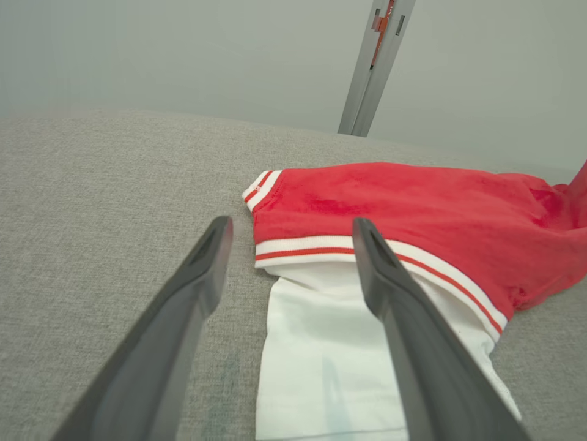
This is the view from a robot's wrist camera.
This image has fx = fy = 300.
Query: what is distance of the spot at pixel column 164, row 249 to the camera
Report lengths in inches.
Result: 7.4
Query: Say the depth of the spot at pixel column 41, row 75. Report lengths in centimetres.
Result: 58.6
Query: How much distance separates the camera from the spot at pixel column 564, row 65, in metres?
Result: 0.624
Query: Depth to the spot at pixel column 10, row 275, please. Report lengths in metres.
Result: 0.159
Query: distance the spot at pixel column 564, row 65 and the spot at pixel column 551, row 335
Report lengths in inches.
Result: 28.5
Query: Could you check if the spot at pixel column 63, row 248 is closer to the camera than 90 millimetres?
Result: no
